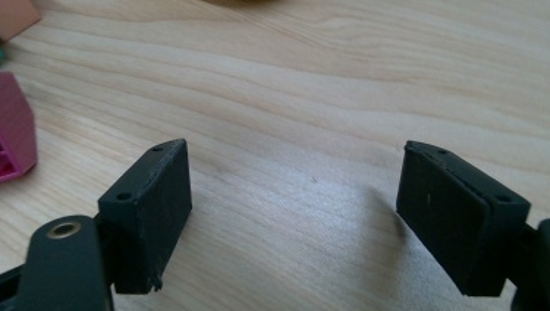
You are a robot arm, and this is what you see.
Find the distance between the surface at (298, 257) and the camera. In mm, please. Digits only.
99
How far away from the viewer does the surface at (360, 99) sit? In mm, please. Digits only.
130
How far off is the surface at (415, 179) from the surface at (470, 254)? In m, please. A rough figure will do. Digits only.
0.02
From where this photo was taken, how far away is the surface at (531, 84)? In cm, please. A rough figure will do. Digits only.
14
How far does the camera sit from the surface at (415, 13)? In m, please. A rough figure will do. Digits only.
0.16
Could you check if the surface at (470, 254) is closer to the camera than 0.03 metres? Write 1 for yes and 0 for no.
0
